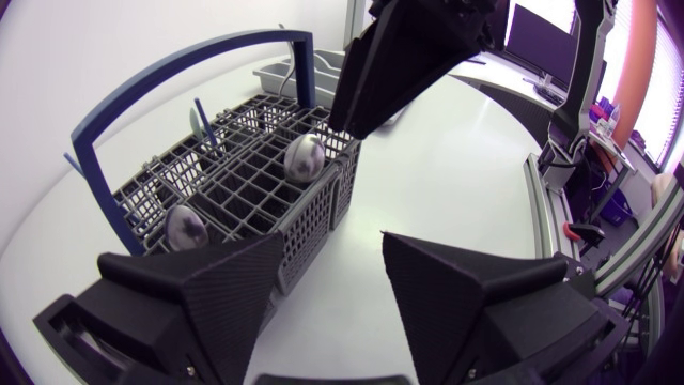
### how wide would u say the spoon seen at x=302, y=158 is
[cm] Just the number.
3.0

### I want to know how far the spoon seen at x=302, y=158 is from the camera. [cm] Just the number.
17.0

